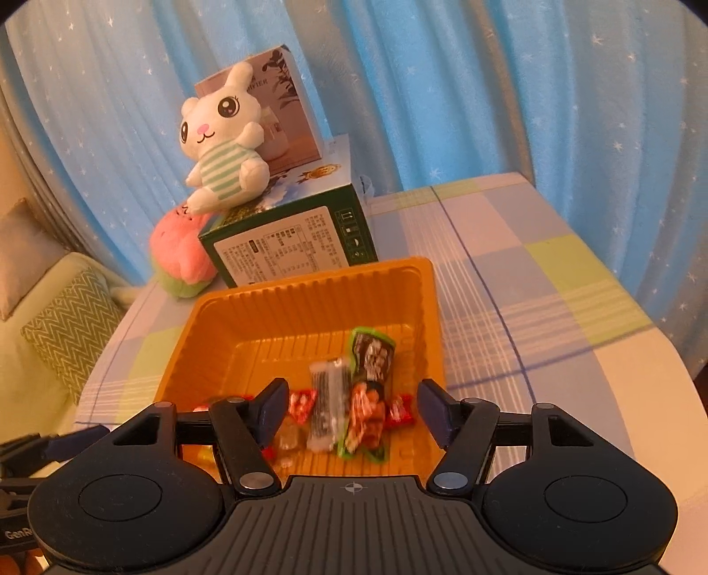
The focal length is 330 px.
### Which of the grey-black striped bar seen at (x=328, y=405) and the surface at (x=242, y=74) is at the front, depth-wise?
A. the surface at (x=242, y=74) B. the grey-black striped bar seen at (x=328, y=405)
B

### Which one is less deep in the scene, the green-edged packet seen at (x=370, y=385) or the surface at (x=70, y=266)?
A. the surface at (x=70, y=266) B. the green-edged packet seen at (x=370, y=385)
B

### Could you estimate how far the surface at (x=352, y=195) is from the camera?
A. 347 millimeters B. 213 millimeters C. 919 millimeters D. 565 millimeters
A

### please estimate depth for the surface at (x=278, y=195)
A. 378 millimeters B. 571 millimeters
A

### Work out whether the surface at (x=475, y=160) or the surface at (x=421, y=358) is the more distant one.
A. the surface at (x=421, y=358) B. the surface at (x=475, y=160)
B

